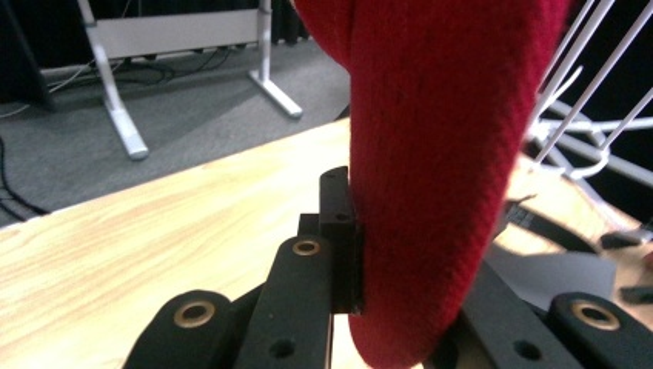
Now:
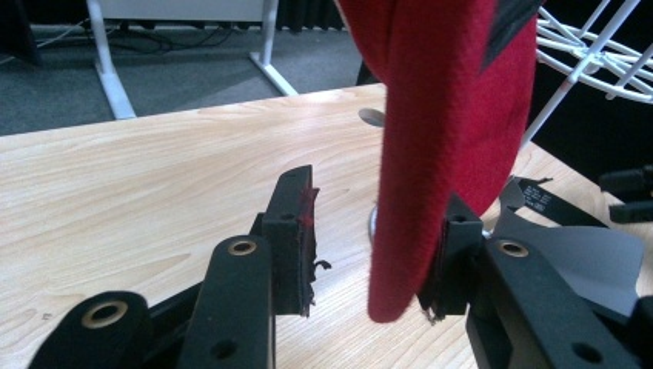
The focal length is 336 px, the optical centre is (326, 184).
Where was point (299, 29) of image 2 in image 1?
[294, 42]
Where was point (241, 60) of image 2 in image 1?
[241, 80]
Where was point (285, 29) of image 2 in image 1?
[281, 43]
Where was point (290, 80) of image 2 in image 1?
[290, 95]
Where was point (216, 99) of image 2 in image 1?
[221, 122]
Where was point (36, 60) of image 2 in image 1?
[50, 106]
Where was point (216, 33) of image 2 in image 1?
[215, 55]
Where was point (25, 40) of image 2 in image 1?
[40, 90]
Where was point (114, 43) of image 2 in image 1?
[120, 78]
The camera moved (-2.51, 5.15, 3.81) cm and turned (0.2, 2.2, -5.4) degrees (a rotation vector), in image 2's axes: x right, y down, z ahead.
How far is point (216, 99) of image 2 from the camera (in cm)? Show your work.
Match in image 1: (221, 122)
Lens distortion: small
Without the rotation = (221, 122) rotated by (-0.2, -2.2, 5.4) degrees = (213, 112)
Shift in y = 112 - 99 = 13 px
Pixels from centre = 112 - 184 = -72 px
Depth = (focal length * move down - pixels from centre * move ahead) / shift = (336 * 5.15 - (-72) * 3.81) / 13 = (1730.4 - (-274.32)) / 13 = 2004.72 / 13 = 154.2 cm
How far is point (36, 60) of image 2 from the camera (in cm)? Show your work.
Match in image 1: (50, 106)
Lens distortion: small
Without the rotation = (50, 106) rotated by (-0.2, -2.2, 5.4) degrees = (37, 78)
Shift in y = 78 - 60 = 18 px
Pixels from centre = 78 - 184 = -106 px
Depth = (focal length * move down - pixels from centre * move ahead) / shift = (336 * 5.15 - (-106) * 3.81) / 18 = (1730.4 - (-403.86)) / 18 = 2134.26 / 18 = 118.6 cm
